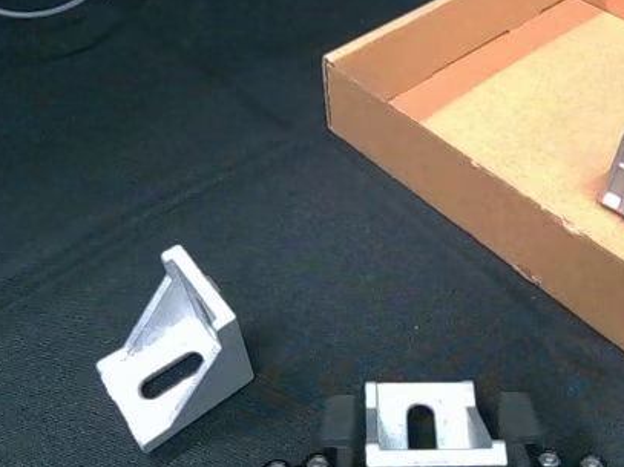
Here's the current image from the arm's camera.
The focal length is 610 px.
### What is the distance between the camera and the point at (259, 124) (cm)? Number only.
29.3

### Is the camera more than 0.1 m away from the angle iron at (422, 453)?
yes

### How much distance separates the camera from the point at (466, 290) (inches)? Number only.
8.9

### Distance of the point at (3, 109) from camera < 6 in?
no

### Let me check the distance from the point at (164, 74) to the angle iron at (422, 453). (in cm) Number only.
24.4

